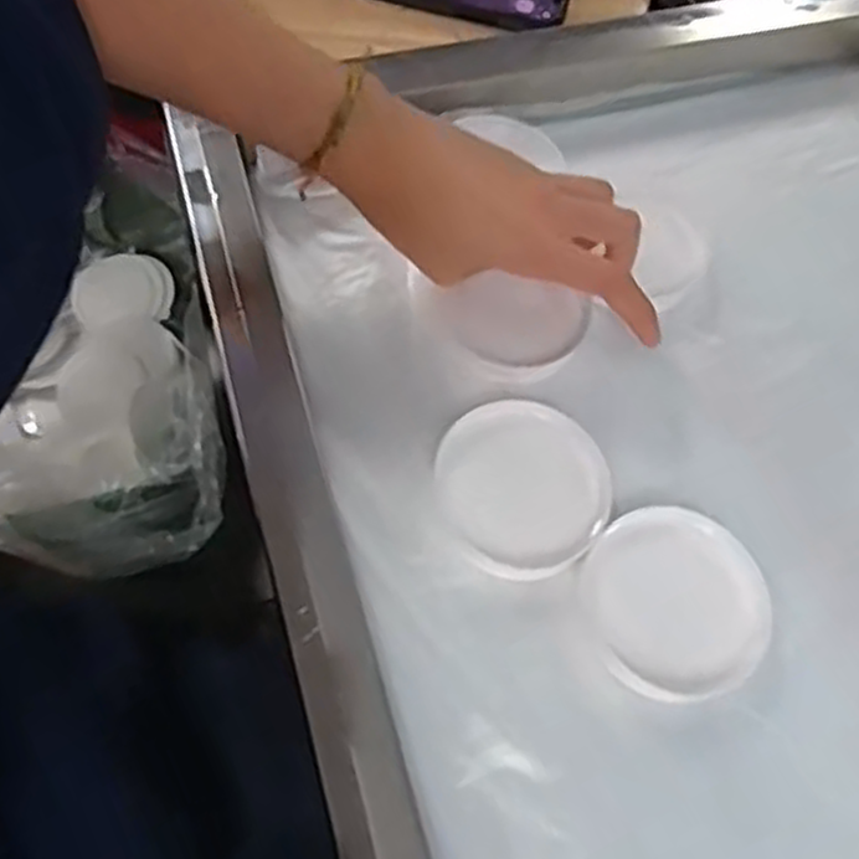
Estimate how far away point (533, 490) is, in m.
0.421
